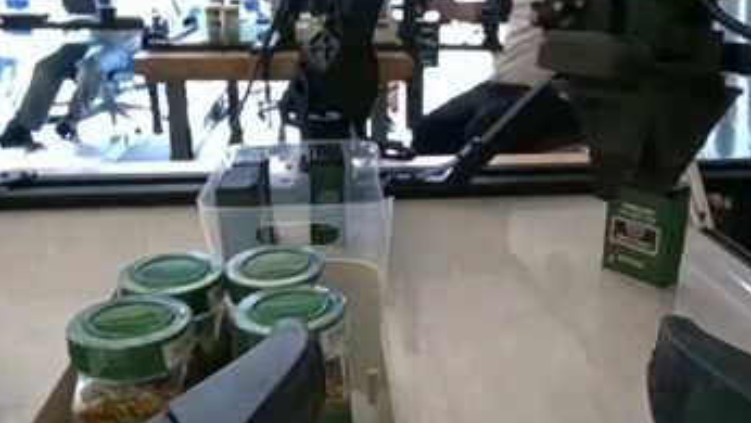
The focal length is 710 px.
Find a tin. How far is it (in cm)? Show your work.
Position in the image: (645, 235)
Edge pixels: (604, 231), (684, 238)
Size in pixels = sqrt((684 - 604)^2 + (238 - 231)^2) = 80 px
Actual size ≈ 6.7 cm
Depth = focal length * actual size / size in pixels = 710 * 6.7 / 80 = 59.5 cm
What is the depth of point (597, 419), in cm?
42.3
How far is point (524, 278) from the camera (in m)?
0.61
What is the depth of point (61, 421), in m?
0.27
